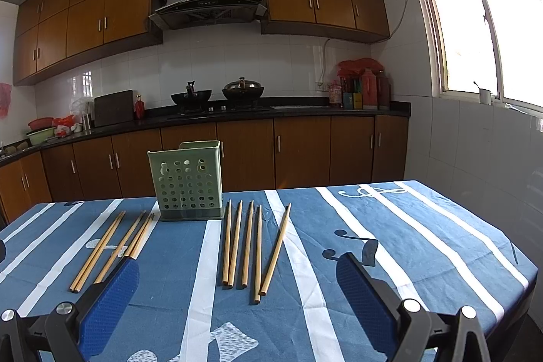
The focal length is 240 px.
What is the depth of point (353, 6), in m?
1.37
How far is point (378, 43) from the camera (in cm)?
166.5
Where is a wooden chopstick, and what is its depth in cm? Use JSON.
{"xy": [284, 222], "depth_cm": 42.1}
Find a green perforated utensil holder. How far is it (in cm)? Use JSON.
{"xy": [186, 175], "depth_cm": 42.5}
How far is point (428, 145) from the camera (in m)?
1.34
